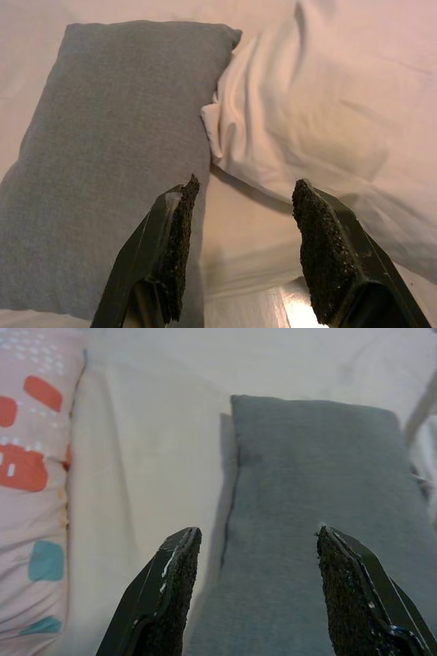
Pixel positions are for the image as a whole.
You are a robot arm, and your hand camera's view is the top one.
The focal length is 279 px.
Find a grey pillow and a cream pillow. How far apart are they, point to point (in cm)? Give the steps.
Grey pillow: at (110, 137), depth ≈ 26.4 cm
Cream pillow: at (328, 116), depth ≈ 25.8 cm
Difference in the image plane ≈ 20.6 cm
Depth difference = 26.4 - 25.8 = 0.6 cm
Distance = √(difference in the image plane² + depth difference²) = √(20.6² + 0.6²) = 20.6 cm
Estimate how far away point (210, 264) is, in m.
0.326
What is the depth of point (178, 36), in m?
0.343
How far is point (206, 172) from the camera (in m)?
0.305
